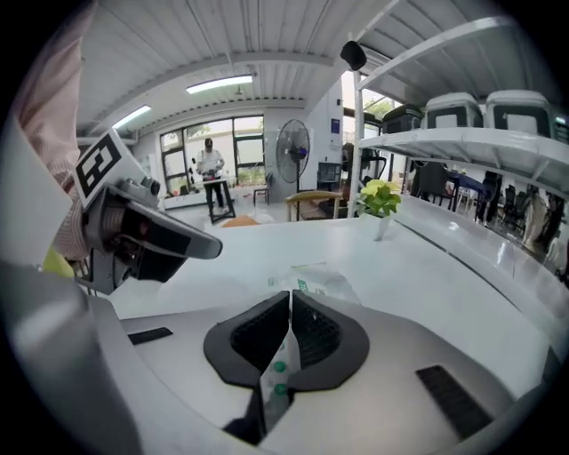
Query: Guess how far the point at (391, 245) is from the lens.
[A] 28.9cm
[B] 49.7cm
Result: [A] 28.9cm
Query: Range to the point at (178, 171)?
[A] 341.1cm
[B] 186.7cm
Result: [A] 341.1cm
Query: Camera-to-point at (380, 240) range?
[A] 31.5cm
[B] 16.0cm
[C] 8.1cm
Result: [A] 31.5cm
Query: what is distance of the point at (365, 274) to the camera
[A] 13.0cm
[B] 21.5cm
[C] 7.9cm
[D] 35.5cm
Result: [B] 21.5cm
